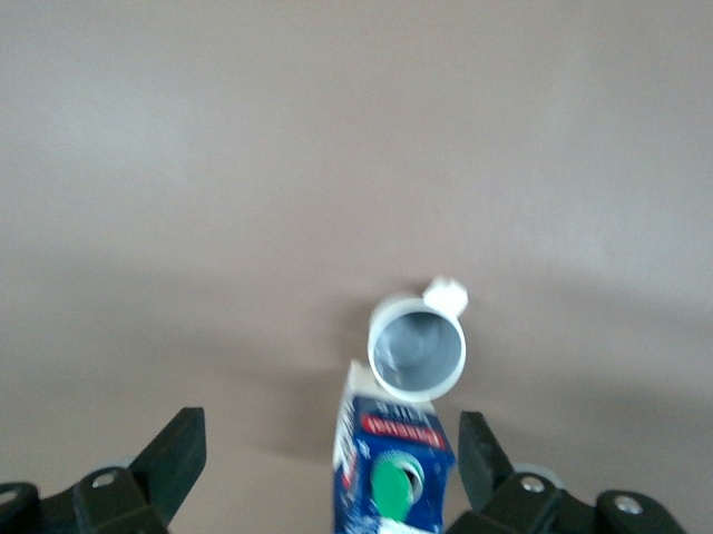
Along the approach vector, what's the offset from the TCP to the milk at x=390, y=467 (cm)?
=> 10.6 cm
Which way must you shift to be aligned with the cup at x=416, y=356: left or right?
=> right
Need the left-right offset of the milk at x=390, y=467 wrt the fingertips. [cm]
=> right by 3.0 cm
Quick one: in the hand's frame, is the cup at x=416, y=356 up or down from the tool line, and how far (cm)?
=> down by 5.3 cm
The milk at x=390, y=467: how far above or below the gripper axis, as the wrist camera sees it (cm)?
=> down by 7.4 cm
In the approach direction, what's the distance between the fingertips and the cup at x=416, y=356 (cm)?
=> 28.8 cm
